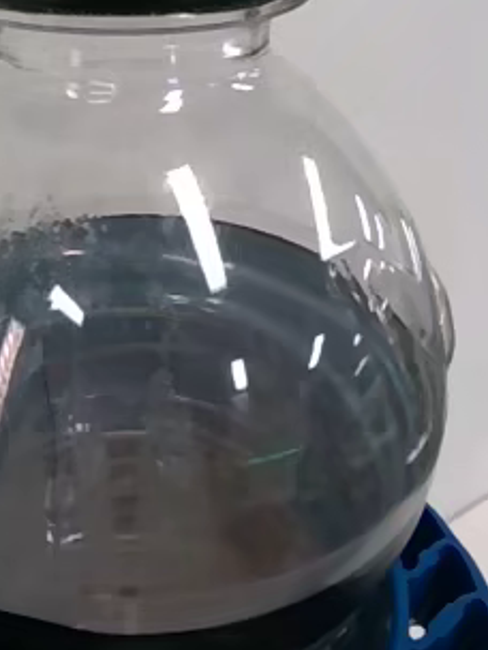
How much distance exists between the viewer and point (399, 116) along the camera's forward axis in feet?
1.37

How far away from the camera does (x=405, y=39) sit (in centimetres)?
39.7

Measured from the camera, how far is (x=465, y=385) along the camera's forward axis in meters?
0.61

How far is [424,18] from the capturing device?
1.311 feet

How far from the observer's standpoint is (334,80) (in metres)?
0.38

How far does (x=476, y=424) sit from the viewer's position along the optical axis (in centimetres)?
65.5
